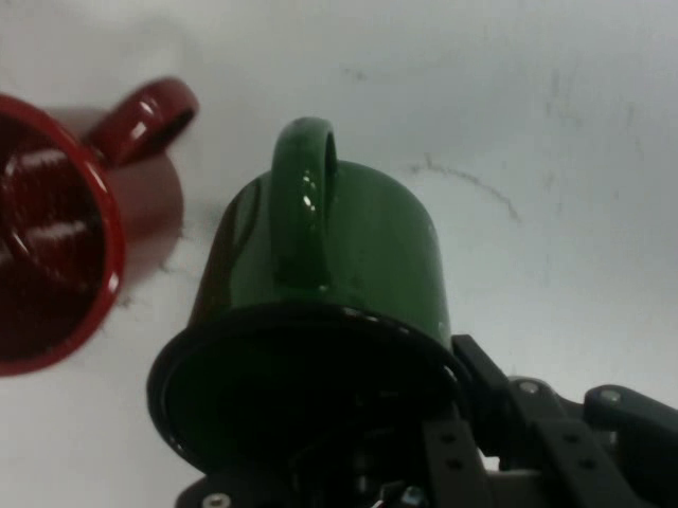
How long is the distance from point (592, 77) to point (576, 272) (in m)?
0.084

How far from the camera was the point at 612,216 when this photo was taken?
0.281 metres

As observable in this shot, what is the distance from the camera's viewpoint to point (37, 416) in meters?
0.320

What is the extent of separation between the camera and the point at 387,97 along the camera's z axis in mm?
276

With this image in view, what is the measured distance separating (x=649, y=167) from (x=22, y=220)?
281 mm

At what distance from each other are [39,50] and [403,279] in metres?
0.221

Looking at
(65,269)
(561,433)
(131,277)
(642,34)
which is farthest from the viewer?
(65,269)

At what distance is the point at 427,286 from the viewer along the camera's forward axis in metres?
0.155

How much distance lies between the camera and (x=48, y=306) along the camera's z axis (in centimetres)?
29.1

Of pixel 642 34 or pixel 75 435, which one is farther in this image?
pixel 75 435

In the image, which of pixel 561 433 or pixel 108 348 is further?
pixel 108 348

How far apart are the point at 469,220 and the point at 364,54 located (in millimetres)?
85

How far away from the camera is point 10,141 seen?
0.282m

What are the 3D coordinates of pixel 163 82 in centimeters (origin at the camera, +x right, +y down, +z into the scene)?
(-6.3, -6.1, 23.1)

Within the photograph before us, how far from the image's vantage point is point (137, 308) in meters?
0.304

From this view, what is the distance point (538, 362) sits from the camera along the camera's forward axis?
0.297 metres

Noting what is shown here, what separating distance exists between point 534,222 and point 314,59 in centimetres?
11.9

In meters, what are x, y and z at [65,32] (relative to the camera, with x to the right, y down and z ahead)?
(-0.119, -0.096, 0.281)

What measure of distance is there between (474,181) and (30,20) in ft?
0.674

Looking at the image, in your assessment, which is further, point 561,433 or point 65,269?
point 65,269

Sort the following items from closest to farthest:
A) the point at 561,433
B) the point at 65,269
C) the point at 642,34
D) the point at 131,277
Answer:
the point at 561,433, the point at 131,277, the point at 642,34, the point at 65,269

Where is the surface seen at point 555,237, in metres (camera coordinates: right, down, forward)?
(0.095, -0.007, 0.284)

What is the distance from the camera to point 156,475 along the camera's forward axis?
1.058 feet
